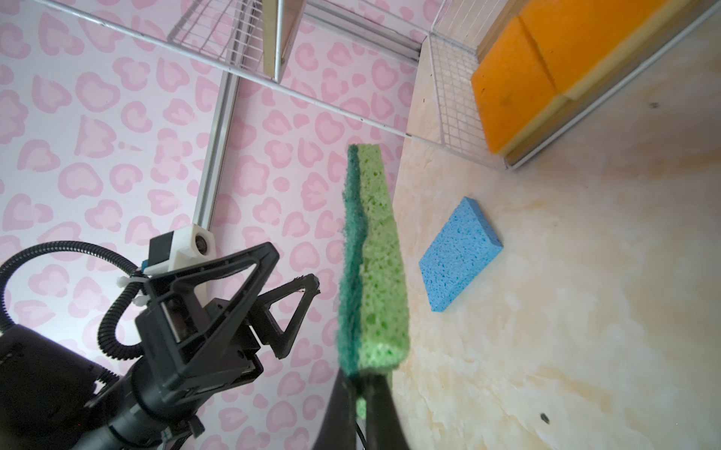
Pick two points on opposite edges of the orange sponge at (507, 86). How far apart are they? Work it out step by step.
Physical span ≈ 7.0 cm
Edges: (477, 104), (544, 66)
Span in the image = √((544 − 477)² + (104 − 66)²) = 77 px
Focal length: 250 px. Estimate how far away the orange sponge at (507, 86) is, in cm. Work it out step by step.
Depth = focal length × physical span ÷ span in the image = 250 × 7.0 ÷ 77 = 22.7 cm
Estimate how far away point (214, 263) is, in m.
0.173
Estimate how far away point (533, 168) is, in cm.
23.9
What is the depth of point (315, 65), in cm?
60.1
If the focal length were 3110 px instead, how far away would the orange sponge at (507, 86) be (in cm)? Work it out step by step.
Depth = focal length × physical span ÷ span in the image = 3110 × 7.0 ÷ 77 = 282.7 cm
